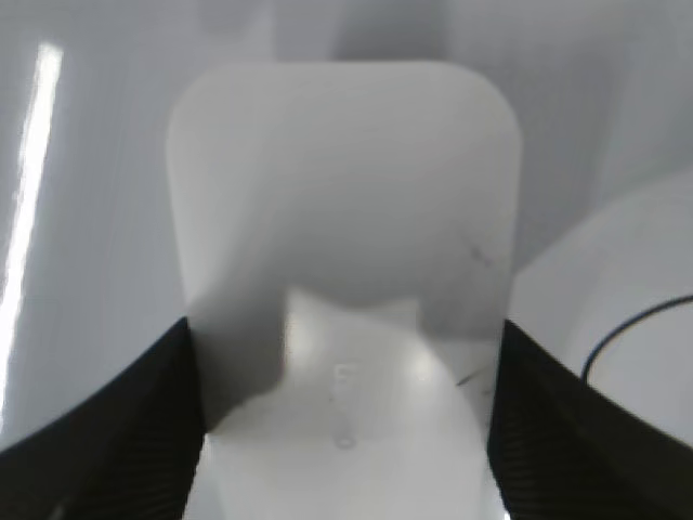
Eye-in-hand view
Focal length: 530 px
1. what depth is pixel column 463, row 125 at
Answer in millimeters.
93 mm.
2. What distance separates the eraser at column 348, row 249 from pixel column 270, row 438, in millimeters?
44 mm.
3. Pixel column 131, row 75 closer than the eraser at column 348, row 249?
Nope.
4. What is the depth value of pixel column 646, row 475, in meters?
0.065 m.
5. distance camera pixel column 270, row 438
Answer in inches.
4.3 in.
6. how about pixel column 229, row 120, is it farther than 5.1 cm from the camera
Yep.
